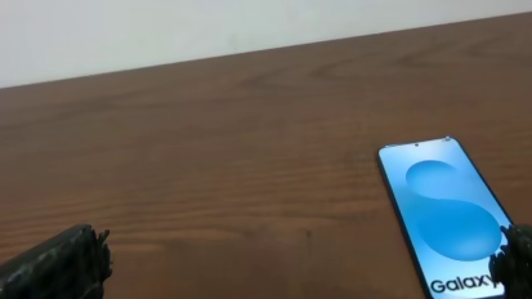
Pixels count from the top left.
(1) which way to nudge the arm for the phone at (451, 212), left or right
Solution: Hmm, right.
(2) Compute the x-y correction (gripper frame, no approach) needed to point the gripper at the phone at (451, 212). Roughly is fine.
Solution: It's 0.11 meters to the right and 0.14 meters down in the gripper's frame.
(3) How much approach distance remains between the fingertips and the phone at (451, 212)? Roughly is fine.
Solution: Still 0.17 meters.
